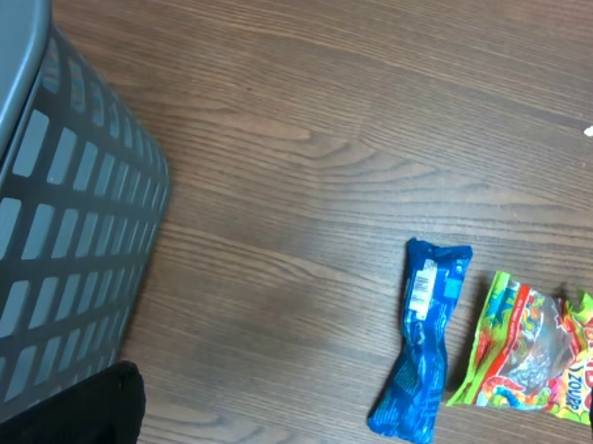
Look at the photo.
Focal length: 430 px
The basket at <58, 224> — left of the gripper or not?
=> Yes
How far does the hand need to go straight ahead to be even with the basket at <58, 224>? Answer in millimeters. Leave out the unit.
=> 128
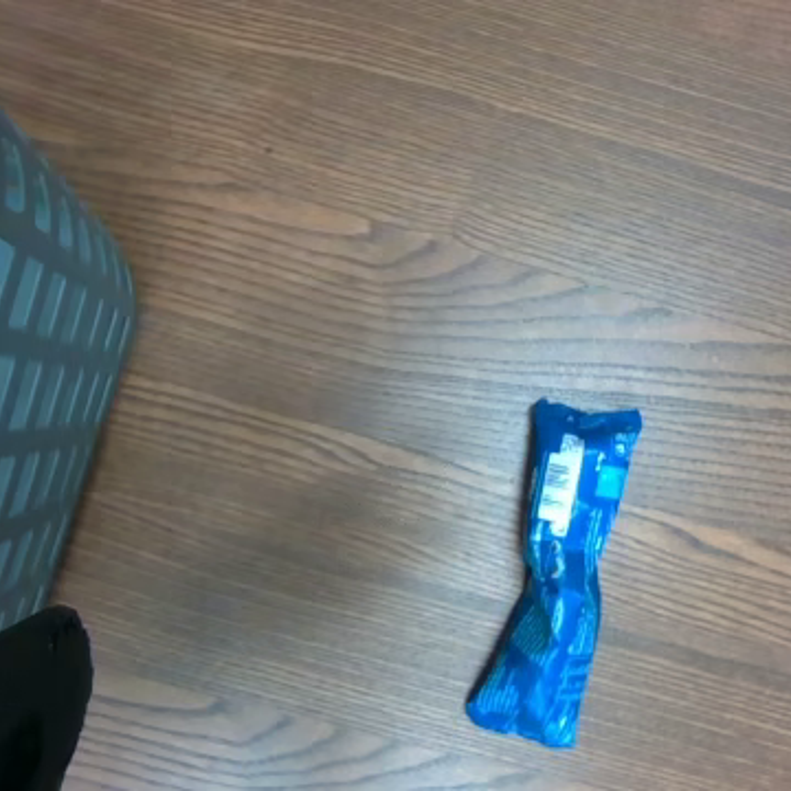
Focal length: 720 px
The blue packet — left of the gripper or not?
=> No
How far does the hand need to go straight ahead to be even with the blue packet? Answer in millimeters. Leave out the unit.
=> 231
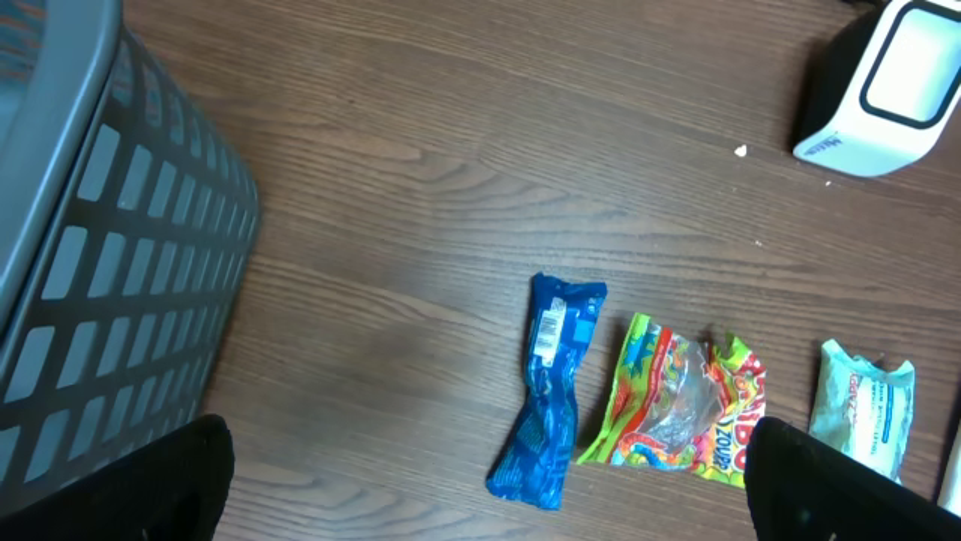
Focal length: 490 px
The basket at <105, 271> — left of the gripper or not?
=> Yes
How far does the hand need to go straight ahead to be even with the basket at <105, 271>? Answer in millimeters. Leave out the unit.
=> 110
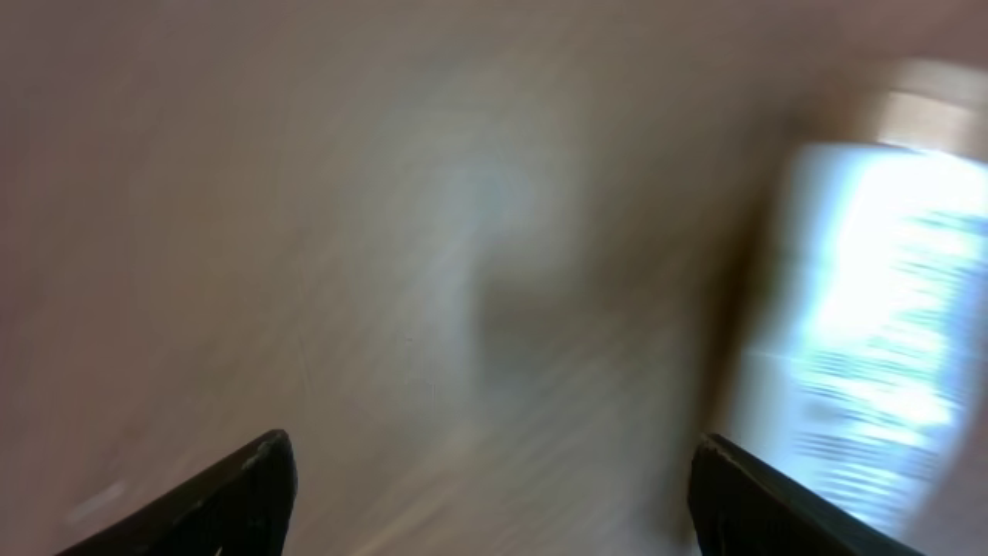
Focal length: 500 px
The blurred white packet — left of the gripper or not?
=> No
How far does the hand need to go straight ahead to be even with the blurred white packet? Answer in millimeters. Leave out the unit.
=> 68
